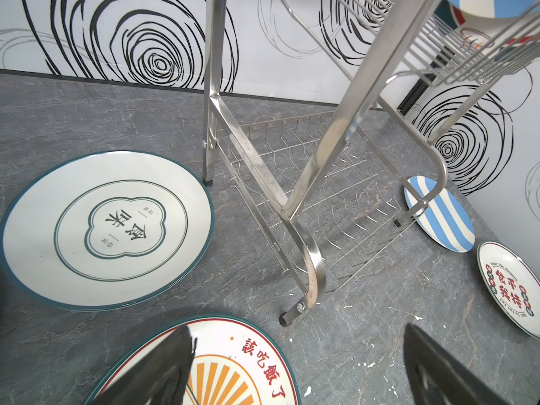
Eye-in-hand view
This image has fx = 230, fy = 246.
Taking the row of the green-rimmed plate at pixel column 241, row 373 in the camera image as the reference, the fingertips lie above it.
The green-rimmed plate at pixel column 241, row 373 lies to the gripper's left.
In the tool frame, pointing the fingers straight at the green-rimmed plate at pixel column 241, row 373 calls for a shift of 2.5 inches to the left and 7.1 inches down.
